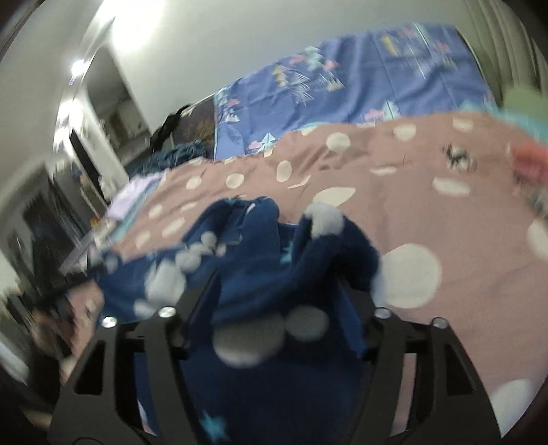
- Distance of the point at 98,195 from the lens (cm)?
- 321.2cm
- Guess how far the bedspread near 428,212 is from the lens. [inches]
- 8.1in
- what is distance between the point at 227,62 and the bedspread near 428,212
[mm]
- 1410mm
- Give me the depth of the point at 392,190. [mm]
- 272mm
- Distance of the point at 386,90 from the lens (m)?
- 0.702m
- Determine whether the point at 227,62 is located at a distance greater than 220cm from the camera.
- no
